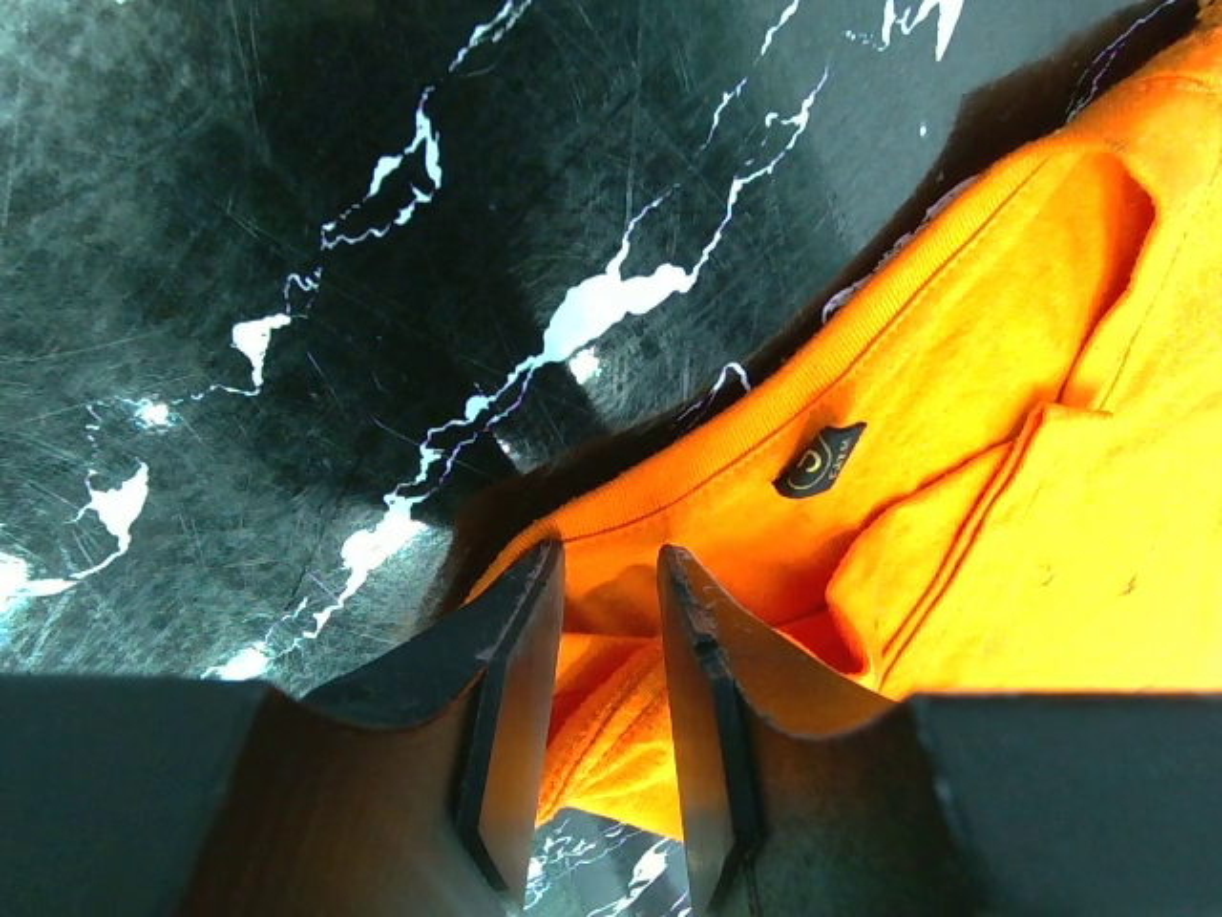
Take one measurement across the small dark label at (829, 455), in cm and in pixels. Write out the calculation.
True span ≈ 2.0 cm
Opposite edges: (791, 497), (858, 424)
Apparent span = √((858 − 791)² + (497 − 424)²) = 99 px
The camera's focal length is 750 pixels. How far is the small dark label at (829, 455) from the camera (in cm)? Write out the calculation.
Distance = focal length × true span / apparent span = 750 × 2.0 / 99 = 15.2 cm
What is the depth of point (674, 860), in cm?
28.6
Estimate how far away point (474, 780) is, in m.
0.068
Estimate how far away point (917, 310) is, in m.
0.142
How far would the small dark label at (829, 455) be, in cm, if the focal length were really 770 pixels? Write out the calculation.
Distance = focal length × true span / apparent span = 770 × 2.0 / 99 = 15.6 cm
